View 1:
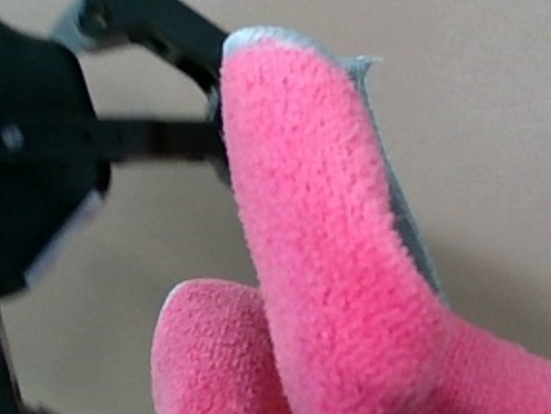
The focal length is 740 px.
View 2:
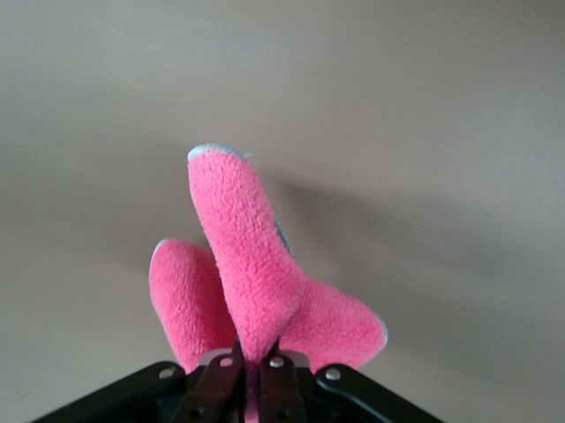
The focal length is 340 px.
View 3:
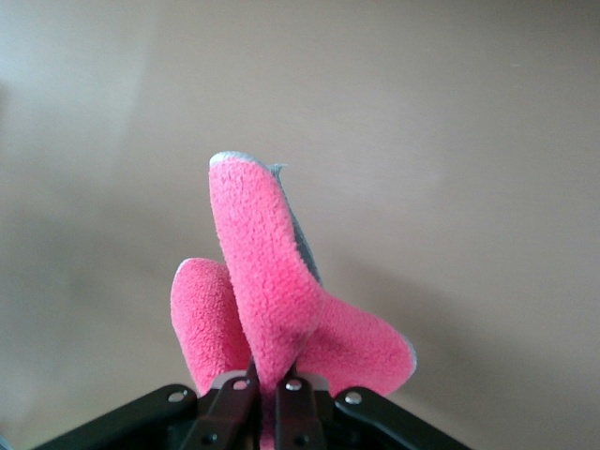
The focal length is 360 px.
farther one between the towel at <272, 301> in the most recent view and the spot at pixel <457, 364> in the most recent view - The spot at pixel <457, 364> in the most recent view.
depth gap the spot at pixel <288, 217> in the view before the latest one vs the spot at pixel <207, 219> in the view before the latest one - 13 centimeters.
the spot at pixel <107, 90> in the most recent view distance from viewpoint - 55 centimeters.
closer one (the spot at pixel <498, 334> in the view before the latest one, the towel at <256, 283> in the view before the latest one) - The towel at <256, 283> in the view before the latest one.
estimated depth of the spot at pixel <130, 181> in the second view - 30 centimeters.
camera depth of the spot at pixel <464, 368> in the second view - 31 centimeters.
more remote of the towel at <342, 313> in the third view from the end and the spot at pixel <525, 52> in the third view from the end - The spot at pixel <525, 52> in the third view from the end.
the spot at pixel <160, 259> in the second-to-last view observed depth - 21 centimeters.
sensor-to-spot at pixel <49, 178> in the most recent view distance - 59 centimeters.
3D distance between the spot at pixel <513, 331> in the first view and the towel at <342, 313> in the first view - 30 centimeters.
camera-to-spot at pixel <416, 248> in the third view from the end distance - 15 centimeters.
